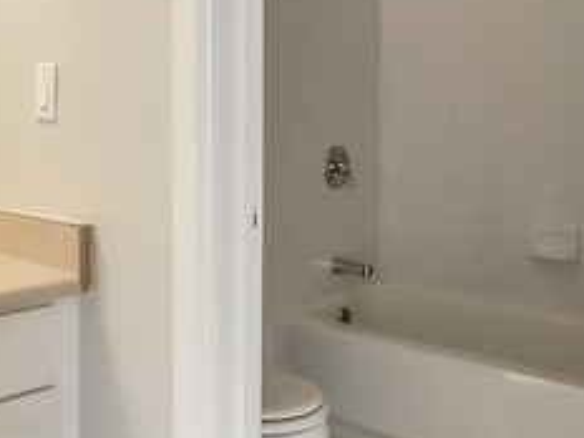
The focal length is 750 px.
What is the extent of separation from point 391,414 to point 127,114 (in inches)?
63.4

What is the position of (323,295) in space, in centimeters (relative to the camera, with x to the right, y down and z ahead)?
(9, 28, 299)

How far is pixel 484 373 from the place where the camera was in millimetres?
2451

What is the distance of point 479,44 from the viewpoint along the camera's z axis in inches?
120

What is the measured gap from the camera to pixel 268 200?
2719mm

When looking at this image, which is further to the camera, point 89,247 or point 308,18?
point 308,18

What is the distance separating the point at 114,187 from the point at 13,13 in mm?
495

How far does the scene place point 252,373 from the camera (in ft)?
4.44

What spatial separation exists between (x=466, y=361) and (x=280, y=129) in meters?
0.94

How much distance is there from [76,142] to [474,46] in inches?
79.5

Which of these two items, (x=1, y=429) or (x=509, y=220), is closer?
(x=1, y=429)

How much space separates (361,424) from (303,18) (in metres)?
1.42

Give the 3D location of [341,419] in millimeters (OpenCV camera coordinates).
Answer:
(137, 662, 2758)

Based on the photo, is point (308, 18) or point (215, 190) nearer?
point (215, 190)

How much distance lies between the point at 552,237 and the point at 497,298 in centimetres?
31

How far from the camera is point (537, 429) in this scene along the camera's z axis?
7.81ft

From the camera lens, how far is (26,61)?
5.01ft

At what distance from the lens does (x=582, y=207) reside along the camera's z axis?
2.95 m

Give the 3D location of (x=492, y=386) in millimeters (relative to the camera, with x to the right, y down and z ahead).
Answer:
(550, 468, 2441)

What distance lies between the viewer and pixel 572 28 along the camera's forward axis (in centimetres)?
287

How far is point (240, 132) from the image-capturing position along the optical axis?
127 cm
